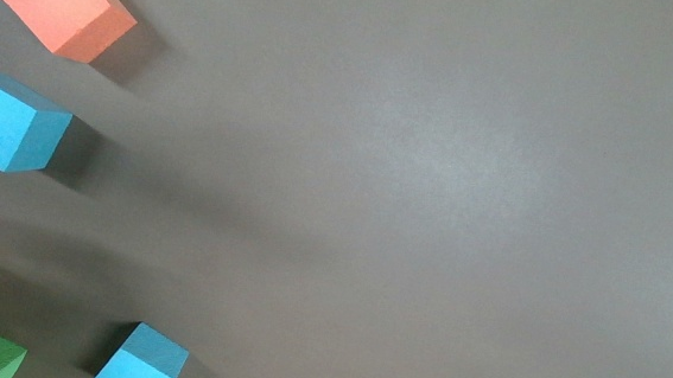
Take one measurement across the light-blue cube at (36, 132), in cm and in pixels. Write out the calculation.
Real size ≈ 6.5 cm
Edge pixels: (36, 93), (36, 168)
Apparent size = 168 − 93 = 75 px
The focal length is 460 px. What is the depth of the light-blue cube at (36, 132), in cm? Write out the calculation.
Depth = focal length × real size ÷ apparent size = 460 × 6.5 ÷ 75 = 39.9 cm
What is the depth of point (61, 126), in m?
0.410
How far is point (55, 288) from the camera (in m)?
0.454
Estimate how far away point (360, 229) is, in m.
0.485
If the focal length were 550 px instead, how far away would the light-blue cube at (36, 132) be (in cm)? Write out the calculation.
Depth = focal length × real size ÷ apparent size = 550 × 6.5 ÷ 75 = 47.7 cm
